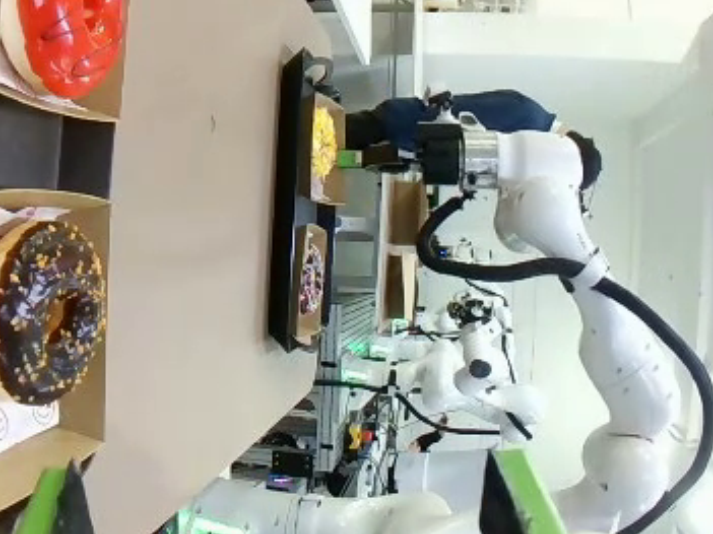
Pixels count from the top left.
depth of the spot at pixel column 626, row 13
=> The depth is 4190mm.
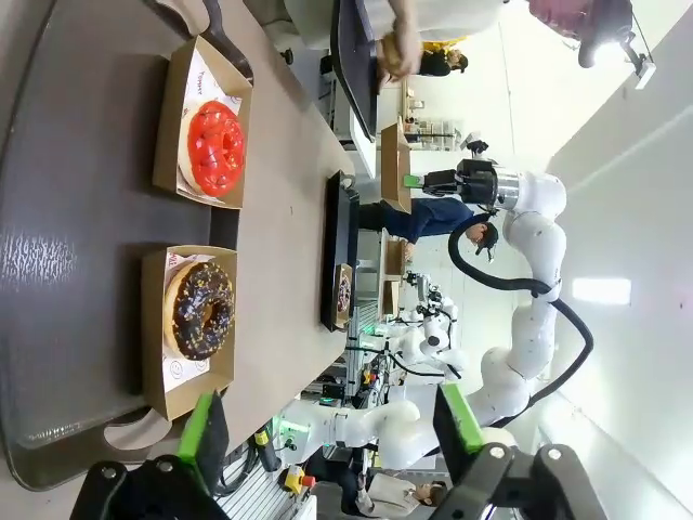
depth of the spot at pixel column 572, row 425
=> The depth is 2909mm.
